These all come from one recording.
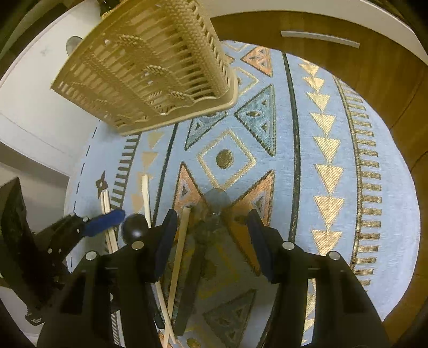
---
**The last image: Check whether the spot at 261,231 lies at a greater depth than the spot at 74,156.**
no

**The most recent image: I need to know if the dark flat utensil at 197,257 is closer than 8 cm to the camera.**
no

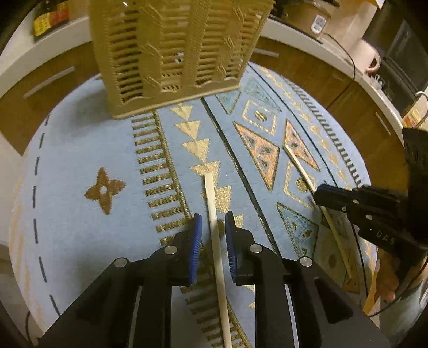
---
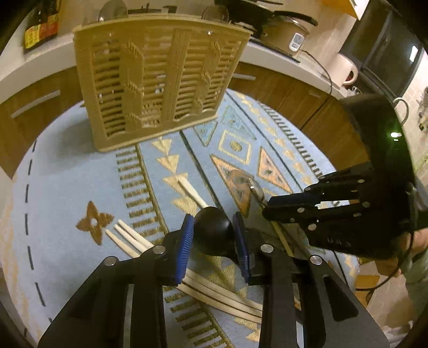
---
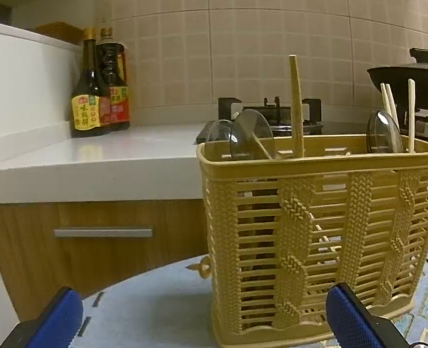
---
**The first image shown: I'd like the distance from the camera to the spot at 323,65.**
Somewhere near 20.1 cm.

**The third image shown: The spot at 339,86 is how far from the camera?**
Roughly 71.8 cm from the viewpoint.

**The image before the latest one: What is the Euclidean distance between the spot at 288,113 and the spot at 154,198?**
Roughly 70.6 cm.

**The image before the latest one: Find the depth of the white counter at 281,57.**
34.6 cm.

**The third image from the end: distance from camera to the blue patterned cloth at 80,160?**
Close to 12.8 cm.

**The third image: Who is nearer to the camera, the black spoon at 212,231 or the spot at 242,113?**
The black spoon at 212,231 sits closer.

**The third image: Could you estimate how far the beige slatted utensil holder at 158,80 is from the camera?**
Its depth is about 13.0 cm.

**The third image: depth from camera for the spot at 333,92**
That's 61.7 cm.

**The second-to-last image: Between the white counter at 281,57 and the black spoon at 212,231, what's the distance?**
Close to 48.4 cm.

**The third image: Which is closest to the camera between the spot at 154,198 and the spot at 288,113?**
The spot at 154,198 is nearer the lens.

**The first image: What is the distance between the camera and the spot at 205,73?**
Looks like 12.2 cm.

